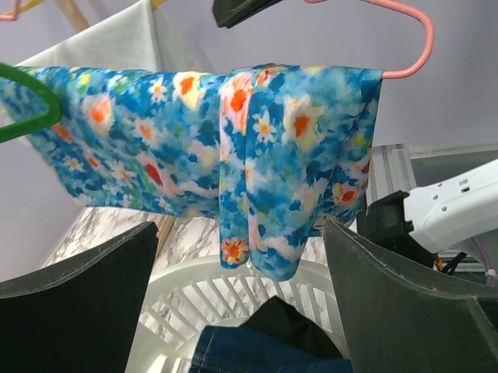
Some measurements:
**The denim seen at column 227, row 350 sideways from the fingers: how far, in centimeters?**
Relative to the jaws, the side-to-side position of the denim seen at column 227, row 350 is 2 centimeters to the left.

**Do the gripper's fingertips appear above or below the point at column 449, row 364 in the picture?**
The gripper's fingertips appear above the point at column 449, row 364 in the picture.

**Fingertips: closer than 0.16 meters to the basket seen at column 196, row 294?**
no

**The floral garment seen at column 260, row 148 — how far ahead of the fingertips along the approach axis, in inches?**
The fingertips would come level with the floral garment seen at column 260, row 148 after a forward move of 3 inches.

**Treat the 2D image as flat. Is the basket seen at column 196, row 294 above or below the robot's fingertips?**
In the 2D image, the basket seen at column 196, row 294 is below the robot's fingertips.

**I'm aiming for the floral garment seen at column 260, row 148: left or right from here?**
To center on the floral garment seen at column 260, row 148, the arm must translate right.

